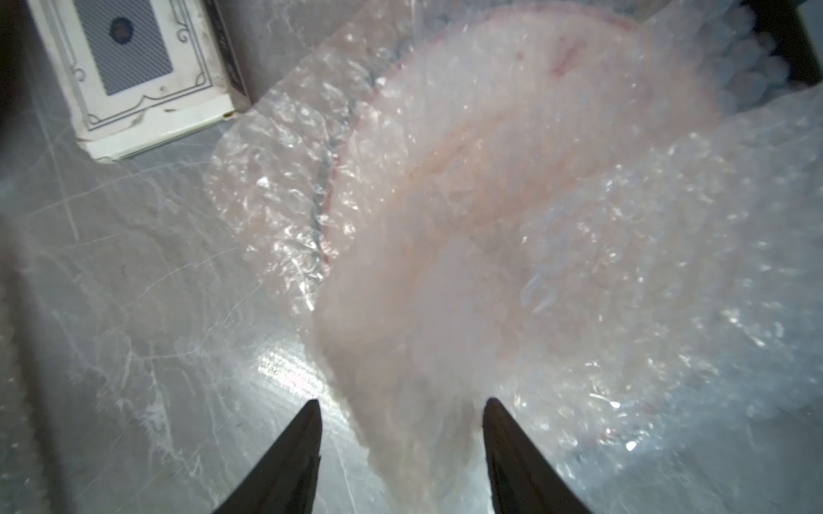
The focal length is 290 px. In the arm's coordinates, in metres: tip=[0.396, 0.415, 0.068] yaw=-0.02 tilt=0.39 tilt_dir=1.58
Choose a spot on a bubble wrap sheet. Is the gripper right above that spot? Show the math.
Bubble wrap sheet: pixel (409, 188)
Spot straight below the gripper: (407, 352)
Offset right in the picture: about 0.000 m
Offset up in the picture: about 0.075 m
Picture right, in the arm's axes = (cos(yaw), sin(yaw)) = (cos(-0.02), sin(-0.02)) = (1.000, -0.020)
Picture up, in the arm's axes = (-sin(yaw), cos(yaw)) = (0.020, 1.000)
Move = offset right * picture right + offset up * picture up = 0.000 * (1.000, -0.020) + 0.075 * (0.020, 1.000) = (0.002, 0.075) m
Target = tip + move = (0.396, 0.415) + (0.002, 0.075) = (0.398, 0.490) m
Length of the move = sqrt(0.002^2 + 0.075^2) = 0.075 m
Lined up (within 0.02 m)? 0.075 >= 0.02, so no
